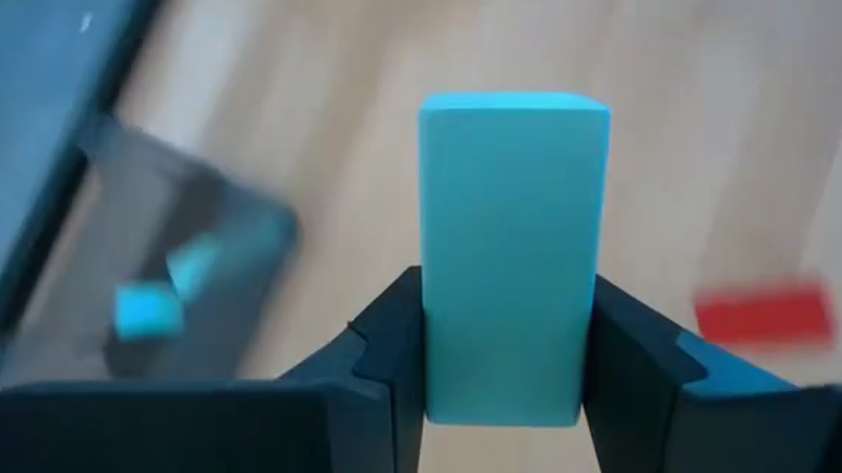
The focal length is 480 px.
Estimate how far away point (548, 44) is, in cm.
34.2
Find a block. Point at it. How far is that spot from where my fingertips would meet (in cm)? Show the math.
Where the fingertips would meet: pixel (496, 295), depth ≈ 11.0 cm
Block: pixel (512, 144), depth ≈ 7.4 cm
Ahead = object depth - fingertip depth = 7.4 - 11.0 = -3.6 cm
Right of the fingertips ≈ -0.1 cm
Down from the fingertips ≈ -3.0 cm
Distance = sqrt(ahead^2 + right^2 + down^2) = sqrt((-3.6)^2 + (-0.1)^2 + (-3.0)^2) = 4.7 cm
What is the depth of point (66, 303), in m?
0.337
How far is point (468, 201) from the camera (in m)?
0.077
